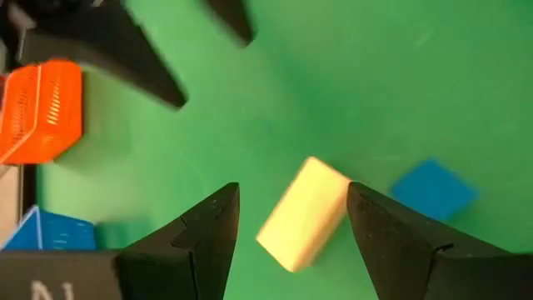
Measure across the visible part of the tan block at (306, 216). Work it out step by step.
Real size ~ 6.0 cm
Opposite edges: (277, 261), (336, 171)
Size in pixels = sqrt((336 - 277)**2 + (261 - 171)**2) = 108 px
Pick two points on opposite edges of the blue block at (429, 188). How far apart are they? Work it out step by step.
Real size ~ 3.2 cm
Opposite edges: (406, 174), (461, 209)
Size in pixels = sqrt((461 - 406)**2 + (209 - 174)**2) = 65 px
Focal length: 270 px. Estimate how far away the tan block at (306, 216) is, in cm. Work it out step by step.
Distance from the camera = focal length * real size / size in pixels = 270 * 6.0 / 108 = 15.0 cm
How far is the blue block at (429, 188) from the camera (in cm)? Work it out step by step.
Distance from the camera = focal length * real size / size in pixels = 270 * 3.2 / 65 = 13.3 cm
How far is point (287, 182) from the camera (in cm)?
18.9
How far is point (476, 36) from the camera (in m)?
0.148
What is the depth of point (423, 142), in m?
0.151
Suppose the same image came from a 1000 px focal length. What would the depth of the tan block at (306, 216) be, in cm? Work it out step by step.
Distance from the camera = focal length * real size / size in pixels = 1000 * 6.0 / 108 = 55.6 cm
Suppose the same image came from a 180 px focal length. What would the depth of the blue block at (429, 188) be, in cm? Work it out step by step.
Distance from the camera = focal length * real size / size in pixels = 180 * 3.2 / 65 = 8.9 cm
